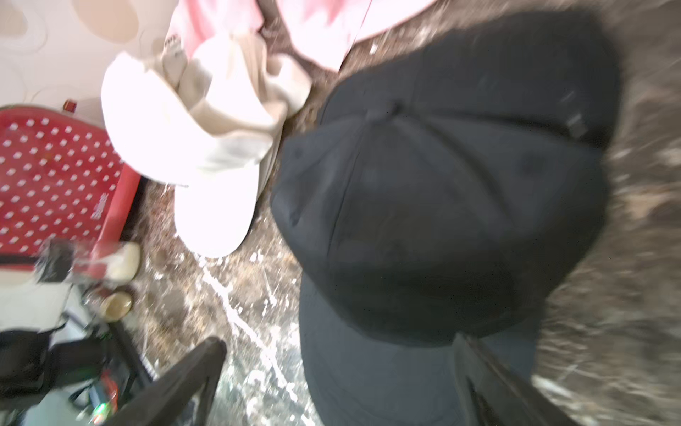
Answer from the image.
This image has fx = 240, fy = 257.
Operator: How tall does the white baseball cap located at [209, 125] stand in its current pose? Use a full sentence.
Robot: The white baseball cap located at [209, 125] rises 13.6cm from the work surface.
